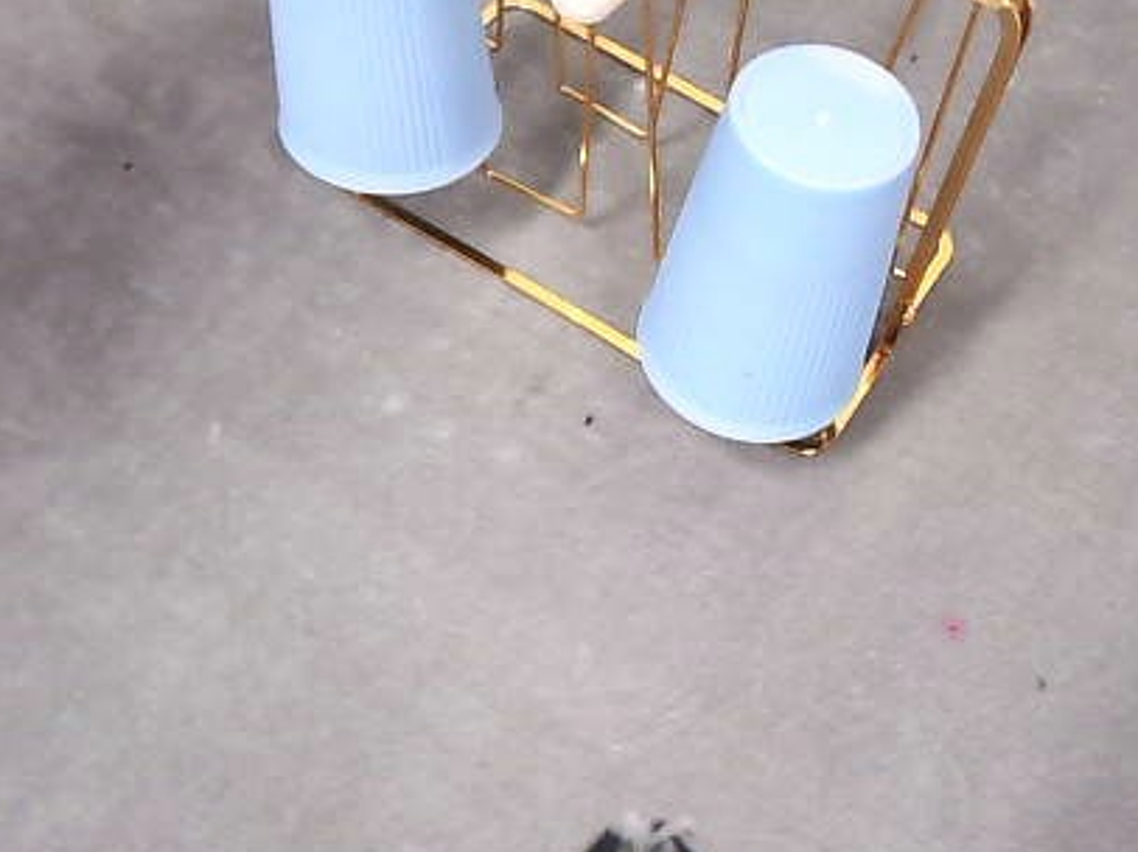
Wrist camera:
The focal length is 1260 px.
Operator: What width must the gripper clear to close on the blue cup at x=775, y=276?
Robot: It's about 66 millimetres across.
